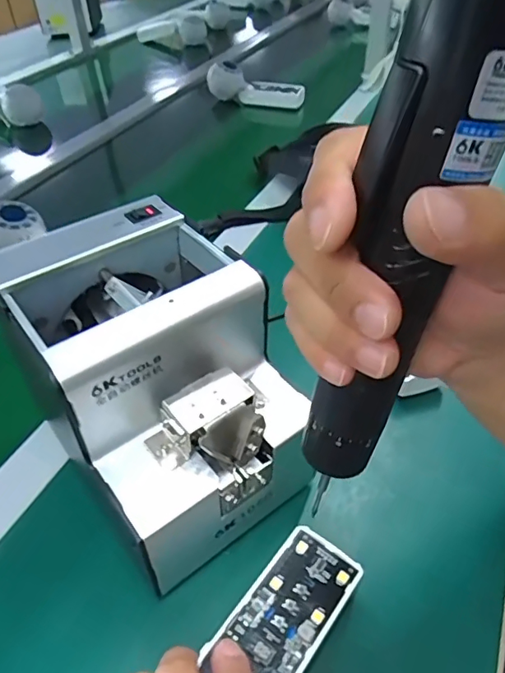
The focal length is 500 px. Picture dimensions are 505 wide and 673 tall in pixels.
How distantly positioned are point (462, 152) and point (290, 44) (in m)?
1.338

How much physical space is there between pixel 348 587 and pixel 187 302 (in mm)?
180

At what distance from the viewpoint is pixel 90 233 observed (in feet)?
1.035

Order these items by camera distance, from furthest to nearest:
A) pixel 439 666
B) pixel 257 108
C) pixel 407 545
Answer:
pixel 257 108
pixel 407 545
pixel 439 666

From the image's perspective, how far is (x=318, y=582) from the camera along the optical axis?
0.280m

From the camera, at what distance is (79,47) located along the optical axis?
1.071 meters

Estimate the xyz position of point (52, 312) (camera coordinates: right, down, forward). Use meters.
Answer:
(-0.122, -0.015, 0.307)

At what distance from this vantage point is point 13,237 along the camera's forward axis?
0.513 meters

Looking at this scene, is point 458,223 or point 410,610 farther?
point 410,610

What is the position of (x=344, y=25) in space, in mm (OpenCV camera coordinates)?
(213, -721, 1171)

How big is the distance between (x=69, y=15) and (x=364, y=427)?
118.8cm

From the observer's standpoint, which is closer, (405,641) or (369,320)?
(369,320)

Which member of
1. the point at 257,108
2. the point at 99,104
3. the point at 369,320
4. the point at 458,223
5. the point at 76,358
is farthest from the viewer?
the point at 99,104

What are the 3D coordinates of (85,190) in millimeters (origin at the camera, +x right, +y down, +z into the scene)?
(-418, -366, 1265)

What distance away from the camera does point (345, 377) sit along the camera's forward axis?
0.189 m

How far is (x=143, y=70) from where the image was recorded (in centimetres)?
118.4

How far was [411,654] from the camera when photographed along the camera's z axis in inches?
10.70

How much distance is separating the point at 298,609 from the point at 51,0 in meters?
1.269

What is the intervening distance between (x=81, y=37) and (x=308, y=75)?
0.613 metres

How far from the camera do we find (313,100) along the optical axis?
145.9cm

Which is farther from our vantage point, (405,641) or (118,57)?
(118,57)

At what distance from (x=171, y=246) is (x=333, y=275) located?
19.0 cm

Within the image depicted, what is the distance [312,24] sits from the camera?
3.933ft
